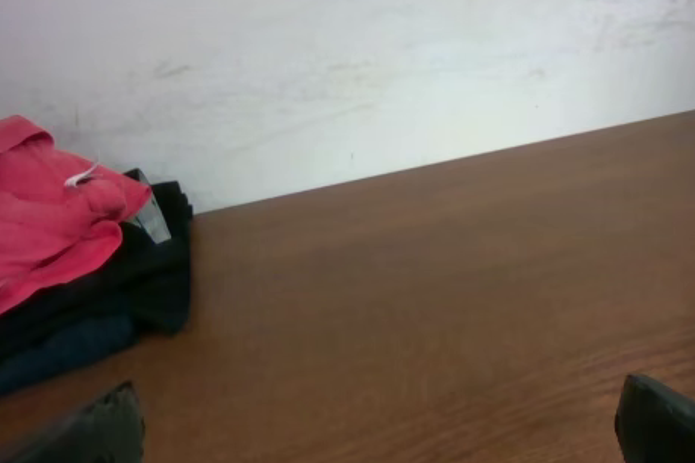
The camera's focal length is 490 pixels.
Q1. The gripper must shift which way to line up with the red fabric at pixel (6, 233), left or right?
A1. left

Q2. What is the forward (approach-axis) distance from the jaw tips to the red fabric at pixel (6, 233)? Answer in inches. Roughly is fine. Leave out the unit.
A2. 10

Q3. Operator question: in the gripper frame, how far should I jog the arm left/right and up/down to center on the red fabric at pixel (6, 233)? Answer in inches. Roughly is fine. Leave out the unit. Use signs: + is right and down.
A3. -11, 4

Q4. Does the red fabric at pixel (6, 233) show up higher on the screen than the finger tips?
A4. yes

